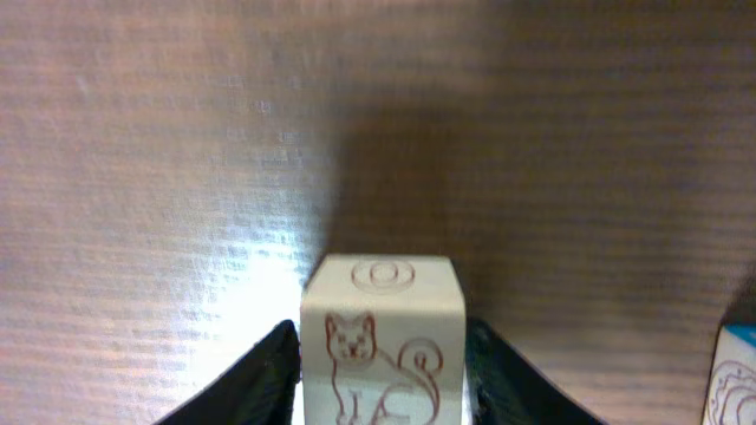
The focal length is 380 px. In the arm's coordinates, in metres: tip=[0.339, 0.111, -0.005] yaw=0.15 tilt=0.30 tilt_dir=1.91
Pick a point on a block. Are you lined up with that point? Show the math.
Block: pixel (382, 331)
Spot straight below the gripper: (373, 351)
Gap right in the image ≈ 0.003 m
Gap up in the image ≈ 0.017 m
Image right, in the arm's axes = (cos(yaw), sin(yaw)) = (cos(0.15), sin(0.15)) = (0.989, 0.149)
Image up, in the arm's axes = (-sin(yaw), cos(yaw)) = (-0.149, 0.989)
Move = gap right · image right + gap up · image up = 0.003 · (0.989, 0.149) + 0.017 · (-0.149, 0.989) = (0.000, 0.017) m
Target = tip + move = (0.339, 0.111) + (0.000, 0.017) = (0.339, 0.128) m
Length of the move = √(0.000² + 0.017²) = 0.017 m
Lined up (within 0.02 m)? 0.017 < 0.02, so yes
